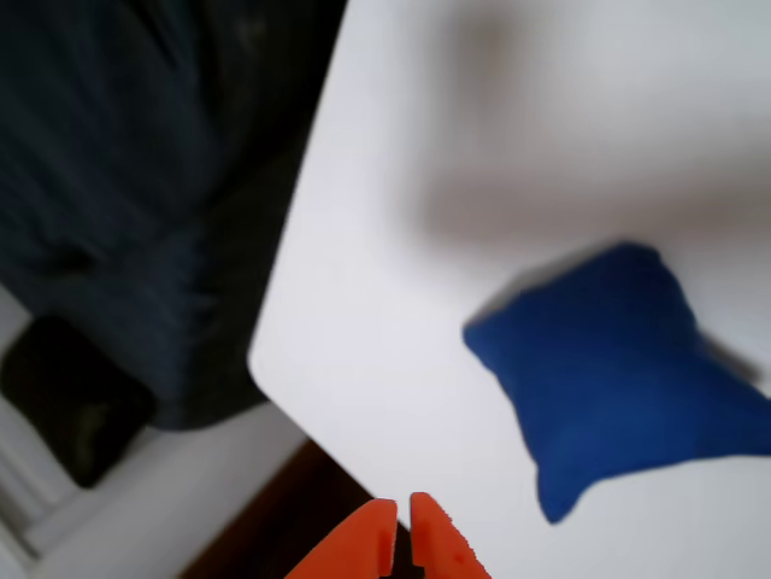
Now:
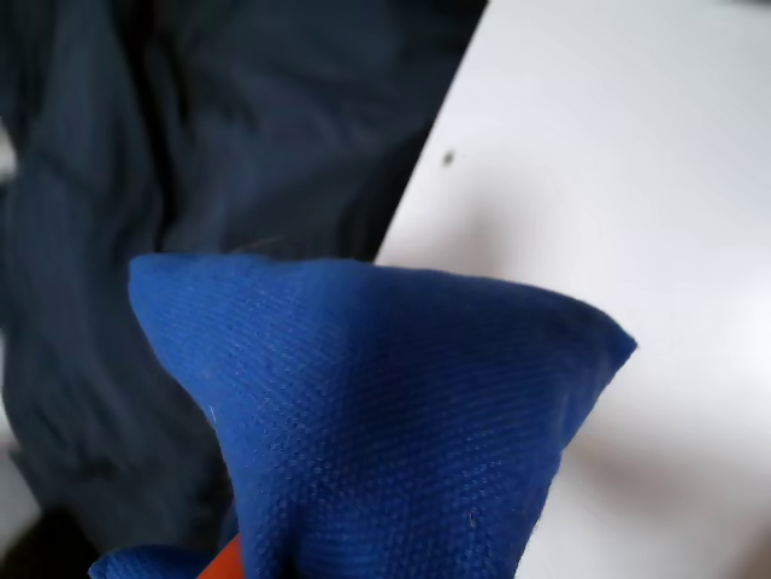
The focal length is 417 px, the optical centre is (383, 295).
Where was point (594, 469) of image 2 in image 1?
[768, 161]
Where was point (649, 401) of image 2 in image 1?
out of view
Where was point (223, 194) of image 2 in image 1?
out of view
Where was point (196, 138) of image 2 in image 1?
out of view
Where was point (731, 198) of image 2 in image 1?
out of view
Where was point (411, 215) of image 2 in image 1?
out of view
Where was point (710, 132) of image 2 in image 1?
out of view
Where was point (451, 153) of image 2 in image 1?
out of view
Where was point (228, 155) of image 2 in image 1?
out of view
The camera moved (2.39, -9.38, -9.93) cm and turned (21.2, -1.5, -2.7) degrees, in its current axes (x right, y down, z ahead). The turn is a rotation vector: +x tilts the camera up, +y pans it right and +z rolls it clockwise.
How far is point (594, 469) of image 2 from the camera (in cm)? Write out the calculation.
Same point in image 1: (768, 161)
Lens distortion: small
Without the rotation = (768, 161) rotated by (-21.2, 1.5, 2.7) degrees = (775, 336)
Parallax in x = 775 - 594 = 181 px
Pixels from centre = 775 - 383 = 392 px
Depth = (focal length * move right - pixels from centre * move ahead) / parallax = (417 * 2.39 - 392 * (-9.93)) / 181 = (996.63 - (-3892.56)) / 181 = 4889.19 / 181 = 27.0 cm
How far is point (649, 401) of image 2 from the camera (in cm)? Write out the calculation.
Same point in image 1: out of view, so can't triangulate
Estimated depth ≈ 24.5 cm
